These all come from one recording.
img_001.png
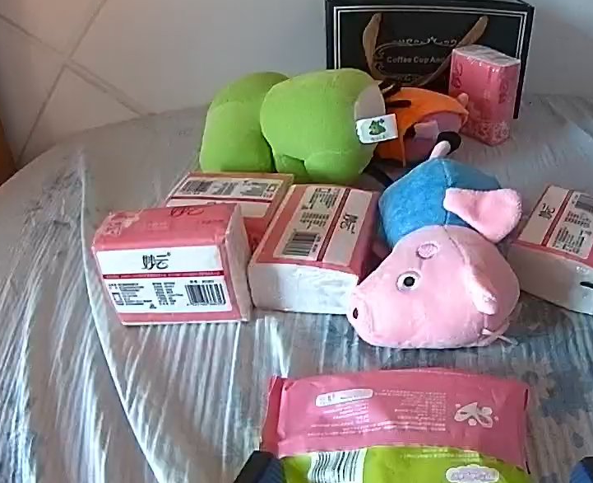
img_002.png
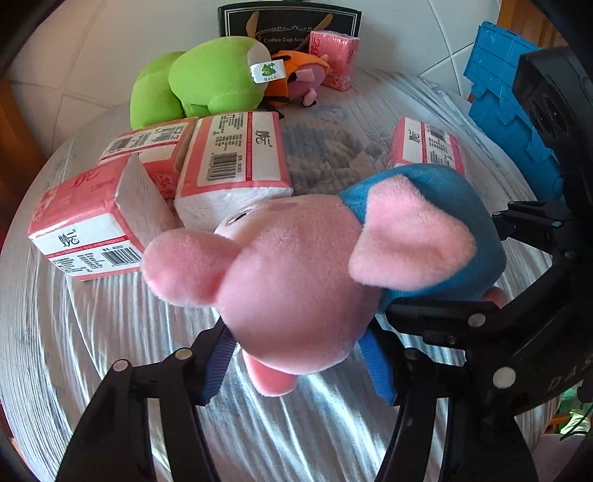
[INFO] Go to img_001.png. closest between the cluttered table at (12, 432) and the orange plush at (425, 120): cluttered table
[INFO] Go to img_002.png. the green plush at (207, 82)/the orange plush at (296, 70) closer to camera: green plush
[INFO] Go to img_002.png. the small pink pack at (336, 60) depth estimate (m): 0.29
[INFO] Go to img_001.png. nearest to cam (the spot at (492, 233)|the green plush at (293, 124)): spot at (492, 233)
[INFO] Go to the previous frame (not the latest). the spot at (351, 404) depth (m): 0.30
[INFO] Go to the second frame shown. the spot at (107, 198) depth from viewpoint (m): 0.09
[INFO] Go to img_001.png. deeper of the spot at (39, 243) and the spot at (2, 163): spot at (2, 163)
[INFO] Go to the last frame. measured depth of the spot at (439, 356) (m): 0.14
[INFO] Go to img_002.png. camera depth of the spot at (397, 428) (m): 0.05
